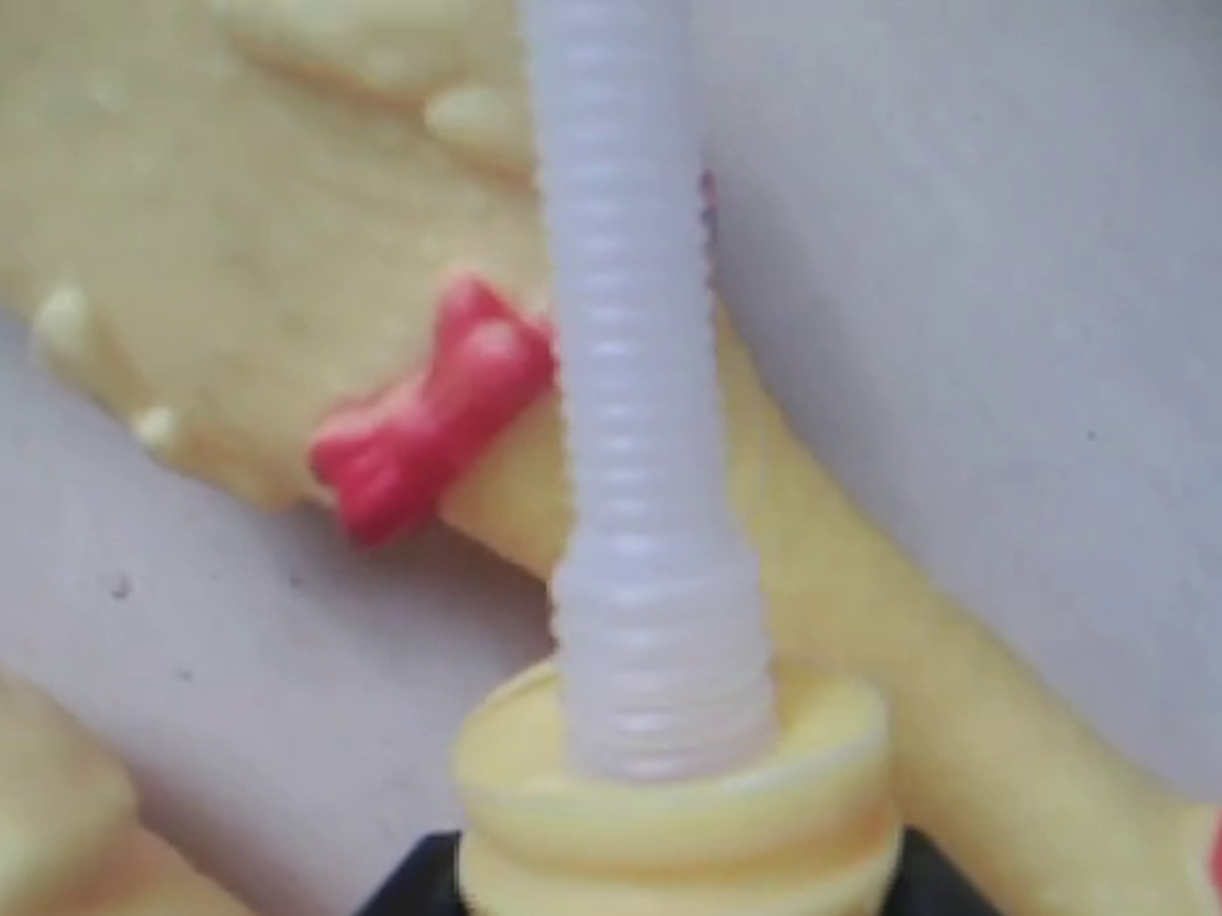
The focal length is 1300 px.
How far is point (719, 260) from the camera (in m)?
0.174
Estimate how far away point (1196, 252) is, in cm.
17.5
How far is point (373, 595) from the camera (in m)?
0.170
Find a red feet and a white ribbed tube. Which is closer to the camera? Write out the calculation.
Red feet: pixel (391, 450), depth ≈ 12.4 cm
White ribbed tube: pixel (655, 582), depth ≈ 9.0 cm
Comparison: 9.0 < 12.4
Closer: white ribbed tube
